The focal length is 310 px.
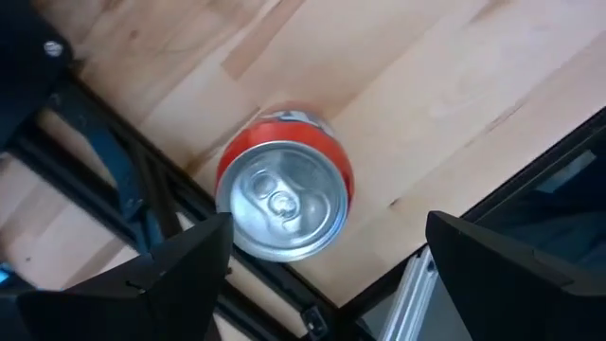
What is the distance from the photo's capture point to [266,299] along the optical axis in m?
0.291

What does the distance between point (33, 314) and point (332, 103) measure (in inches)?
8.51

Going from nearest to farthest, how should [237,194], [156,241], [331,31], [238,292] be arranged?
1. [237,194]
2. [156,241]
3. [331,31]
4. [238,292]

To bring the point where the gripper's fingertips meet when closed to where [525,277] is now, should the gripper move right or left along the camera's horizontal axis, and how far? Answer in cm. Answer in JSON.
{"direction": "right", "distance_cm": 3.7}

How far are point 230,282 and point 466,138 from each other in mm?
240

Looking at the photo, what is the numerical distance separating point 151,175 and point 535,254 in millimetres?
217

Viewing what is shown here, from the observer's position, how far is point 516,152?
9.64 inches

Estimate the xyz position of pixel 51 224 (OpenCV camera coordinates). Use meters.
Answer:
(-0.221, 0.045, 0.265)

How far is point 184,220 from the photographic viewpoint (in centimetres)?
24.9

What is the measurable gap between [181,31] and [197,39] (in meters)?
0.012

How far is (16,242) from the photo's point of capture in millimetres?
273

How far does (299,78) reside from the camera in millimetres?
228

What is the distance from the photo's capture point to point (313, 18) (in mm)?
215

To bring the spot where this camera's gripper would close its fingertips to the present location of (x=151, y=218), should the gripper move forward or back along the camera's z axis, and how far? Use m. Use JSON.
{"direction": "forward", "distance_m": 0.080}

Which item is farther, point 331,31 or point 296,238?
point 331,31

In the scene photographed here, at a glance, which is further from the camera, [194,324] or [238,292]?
[238,292]

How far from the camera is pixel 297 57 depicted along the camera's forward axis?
224mm

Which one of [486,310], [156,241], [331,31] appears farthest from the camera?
[331,31]

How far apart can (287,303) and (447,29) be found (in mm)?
254

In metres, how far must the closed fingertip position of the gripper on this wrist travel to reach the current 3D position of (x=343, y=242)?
0.170

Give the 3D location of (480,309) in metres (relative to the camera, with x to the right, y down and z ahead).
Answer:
(0.046, 0.036, 0.080)

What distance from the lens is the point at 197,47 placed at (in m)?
0.222

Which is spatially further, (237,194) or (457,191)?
(457,191)

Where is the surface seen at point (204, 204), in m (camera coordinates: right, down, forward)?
(-0.081, 0.025, 0.248)

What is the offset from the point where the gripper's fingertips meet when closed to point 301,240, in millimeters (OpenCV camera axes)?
(-11, 9, 19)

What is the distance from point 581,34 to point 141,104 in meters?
0.328

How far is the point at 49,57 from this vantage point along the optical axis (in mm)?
203
